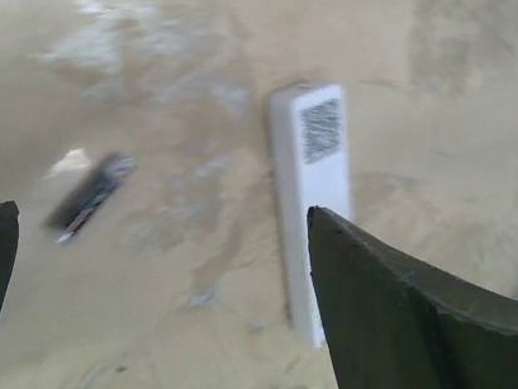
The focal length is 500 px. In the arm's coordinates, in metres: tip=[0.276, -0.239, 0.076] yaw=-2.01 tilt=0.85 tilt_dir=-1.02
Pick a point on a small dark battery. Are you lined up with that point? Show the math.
Small dark battery: at (108, 176)
Where the gripper would land if lowered straight down: (82, 170)
Error right in the picture ≈ 0.008 m
Error up in the picture ≈ -0.002 m
Picture right, in the arm's axes = (cos(yaw), sin(yaw)) = (cos(-2.01), sin(-2.01)) = (-0.425, -0.905)
Picture up, in the arm's axes = (-sin(yaw), cos(yaw)) = (0.905, -0.425)
Move = error right * picture right + error up * picture up = 0.008 * (-0.425, -0.905) + (-0.002) * (0.905, -0.425) = (-0.005, -0.006) m
New position = tip + move = (0.276, -0.239) + (-0.005, -0.006) = (0.271, -0.245) m
Distance to move = sqrt((-0.005)^2 + (-0.006)^2) = 0.008 m
Lined up (within 0.02 m)? 0.008 < 0.02, so yes
